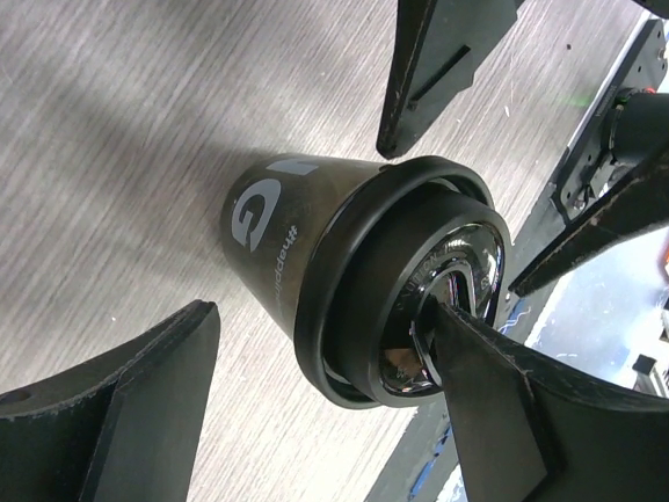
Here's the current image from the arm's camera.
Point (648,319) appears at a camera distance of 69.7 cm.
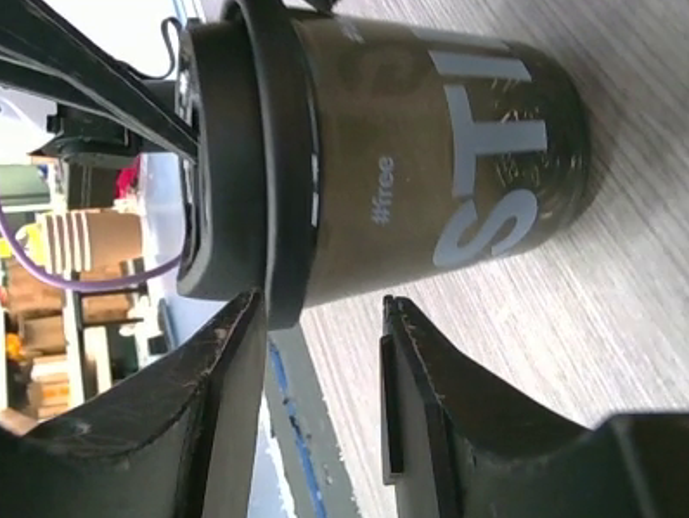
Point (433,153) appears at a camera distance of 15.8 cm.
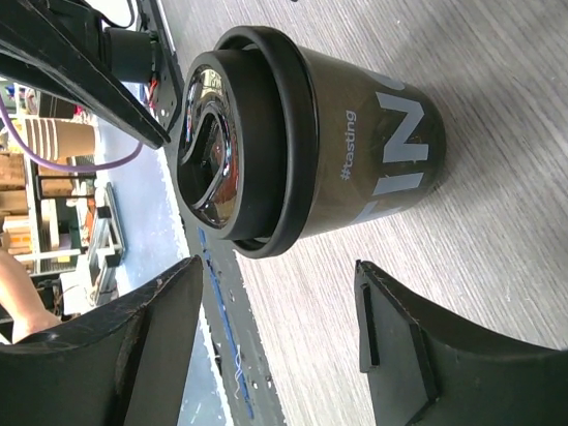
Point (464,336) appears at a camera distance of 7.7 cm.
